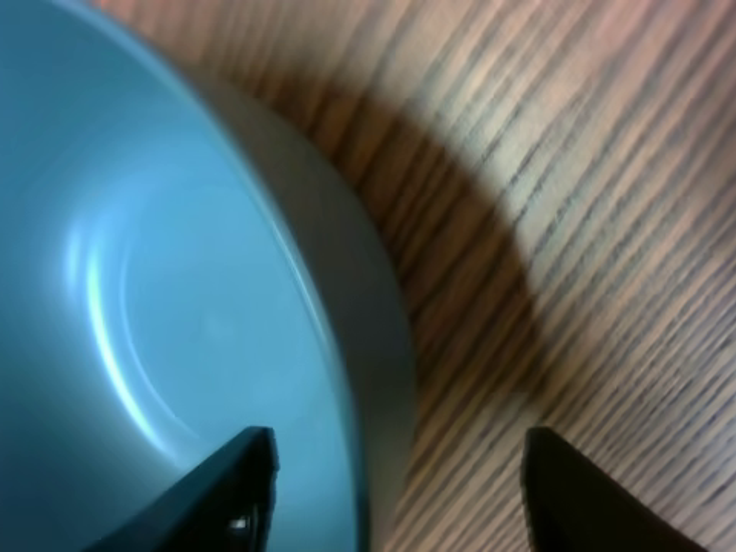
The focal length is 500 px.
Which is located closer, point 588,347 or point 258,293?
point 588,347

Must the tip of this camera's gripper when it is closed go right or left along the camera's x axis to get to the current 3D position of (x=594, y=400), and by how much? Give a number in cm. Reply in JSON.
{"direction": "right", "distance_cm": 4.9}

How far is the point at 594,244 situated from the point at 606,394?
3.6 cm

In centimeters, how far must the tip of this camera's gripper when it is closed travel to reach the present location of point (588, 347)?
5.3

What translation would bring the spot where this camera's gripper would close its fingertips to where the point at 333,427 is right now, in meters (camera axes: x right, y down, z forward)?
(-0.014, 0.009, 0.049)

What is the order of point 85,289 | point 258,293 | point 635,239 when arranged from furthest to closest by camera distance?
point 85,289 > point 258,293 > point 635,239

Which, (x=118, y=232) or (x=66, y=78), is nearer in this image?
(x=66, y=78)

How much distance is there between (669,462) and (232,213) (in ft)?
0.421

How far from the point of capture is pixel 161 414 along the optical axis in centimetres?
17.5

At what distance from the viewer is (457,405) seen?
0.131 m

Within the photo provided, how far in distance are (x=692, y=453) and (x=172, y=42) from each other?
172mm

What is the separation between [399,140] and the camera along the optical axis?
0.400 feet

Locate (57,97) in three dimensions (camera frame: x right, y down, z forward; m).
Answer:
(-0.081, -0.047, 0.133)

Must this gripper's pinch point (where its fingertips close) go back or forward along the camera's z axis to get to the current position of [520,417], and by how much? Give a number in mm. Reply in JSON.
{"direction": "forward", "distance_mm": 29}

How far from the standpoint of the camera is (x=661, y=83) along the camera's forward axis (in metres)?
0.096

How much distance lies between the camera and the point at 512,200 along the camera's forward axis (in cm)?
11.3

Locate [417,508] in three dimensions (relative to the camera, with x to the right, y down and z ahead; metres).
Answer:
(0.015, 0.067, 0.143)

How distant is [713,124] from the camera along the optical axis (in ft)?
0.307

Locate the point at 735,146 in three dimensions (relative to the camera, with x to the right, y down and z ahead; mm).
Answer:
(72, -25, 93)

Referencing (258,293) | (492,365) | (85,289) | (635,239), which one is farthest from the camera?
(85,289)

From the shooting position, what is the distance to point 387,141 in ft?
0.405

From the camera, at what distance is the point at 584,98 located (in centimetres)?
10.2

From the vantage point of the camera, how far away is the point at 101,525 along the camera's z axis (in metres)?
0.164

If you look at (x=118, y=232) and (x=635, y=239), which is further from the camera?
(x=118, y=232)

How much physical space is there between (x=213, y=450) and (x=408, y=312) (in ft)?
0.289

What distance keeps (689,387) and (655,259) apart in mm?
30

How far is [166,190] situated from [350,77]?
0.219 feet
